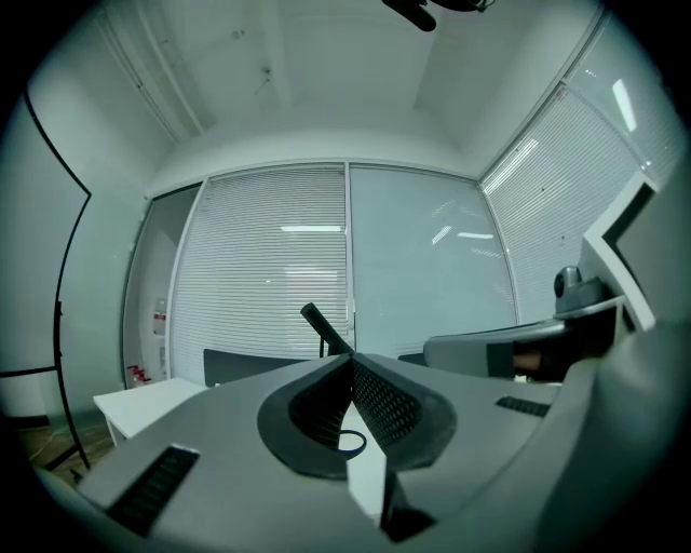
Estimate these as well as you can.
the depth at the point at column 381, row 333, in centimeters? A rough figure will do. 85
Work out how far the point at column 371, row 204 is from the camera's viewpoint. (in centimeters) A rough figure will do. 105
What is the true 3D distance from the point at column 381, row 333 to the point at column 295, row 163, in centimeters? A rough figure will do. 136
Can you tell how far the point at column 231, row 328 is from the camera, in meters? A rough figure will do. 0.80
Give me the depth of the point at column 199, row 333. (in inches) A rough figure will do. 30
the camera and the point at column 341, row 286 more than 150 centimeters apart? no
